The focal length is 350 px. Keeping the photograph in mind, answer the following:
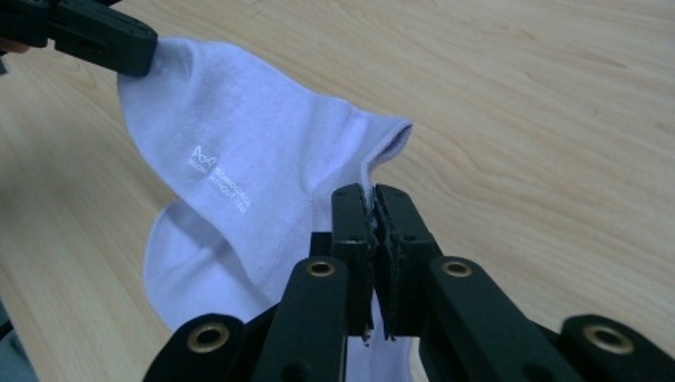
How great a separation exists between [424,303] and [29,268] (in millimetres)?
245

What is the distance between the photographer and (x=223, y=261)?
19.0cm

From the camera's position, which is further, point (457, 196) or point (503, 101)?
point (503, 101)

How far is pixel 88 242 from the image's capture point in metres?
0.215

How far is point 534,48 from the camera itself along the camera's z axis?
292 mm

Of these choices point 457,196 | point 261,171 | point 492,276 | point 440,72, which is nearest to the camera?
point 261,171

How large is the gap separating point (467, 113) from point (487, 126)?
0.018 meters

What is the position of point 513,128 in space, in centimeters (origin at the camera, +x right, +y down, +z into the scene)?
(12.3, -4.4, 24.1)

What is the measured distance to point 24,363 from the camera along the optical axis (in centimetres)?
18.4

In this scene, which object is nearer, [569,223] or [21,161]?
[569,223]

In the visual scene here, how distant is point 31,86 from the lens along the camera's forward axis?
323 millimetres

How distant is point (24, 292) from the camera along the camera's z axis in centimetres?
19.9

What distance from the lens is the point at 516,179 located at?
0.216 m

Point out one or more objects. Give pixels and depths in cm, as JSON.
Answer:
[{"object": "sock", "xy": [239, 167], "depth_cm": 16.6}]

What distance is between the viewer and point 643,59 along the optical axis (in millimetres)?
271

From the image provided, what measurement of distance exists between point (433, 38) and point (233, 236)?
0.261 metres

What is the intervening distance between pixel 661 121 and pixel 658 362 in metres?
0.262

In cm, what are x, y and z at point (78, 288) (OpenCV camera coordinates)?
(-14.8, 5.7, 19.7)
